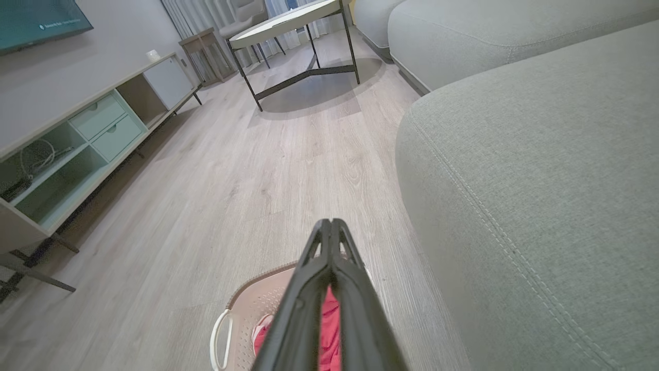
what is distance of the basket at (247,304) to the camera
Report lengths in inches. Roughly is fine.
21 in.
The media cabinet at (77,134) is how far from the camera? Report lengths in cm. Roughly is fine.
135 cm.
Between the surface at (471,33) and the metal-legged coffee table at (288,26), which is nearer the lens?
The surface at (471,33).
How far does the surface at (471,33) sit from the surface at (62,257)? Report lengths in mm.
1971 mm.
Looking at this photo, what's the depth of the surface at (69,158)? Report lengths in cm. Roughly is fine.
131 cm.
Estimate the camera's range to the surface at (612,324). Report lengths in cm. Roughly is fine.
18 cm.
